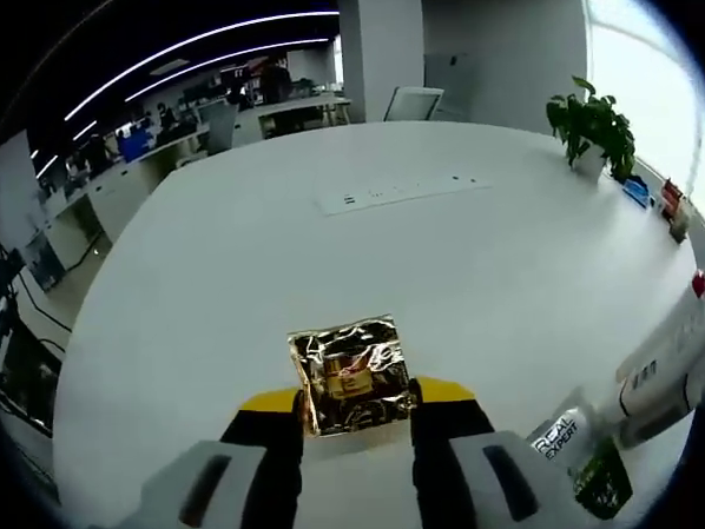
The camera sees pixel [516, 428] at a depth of 11.5 cm.
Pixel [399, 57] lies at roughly 189.8 cm from the camera.
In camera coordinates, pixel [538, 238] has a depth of 26.4 cm.
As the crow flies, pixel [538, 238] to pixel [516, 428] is 25.0 cm.
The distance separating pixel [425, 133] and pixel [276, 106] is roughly 211.7 cm.
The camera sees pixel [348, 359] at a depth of 12.2 cm.
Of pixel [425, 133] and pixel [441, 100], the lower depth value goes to pixel [425, 133].
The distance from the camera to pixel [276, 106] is 209.2 cm.
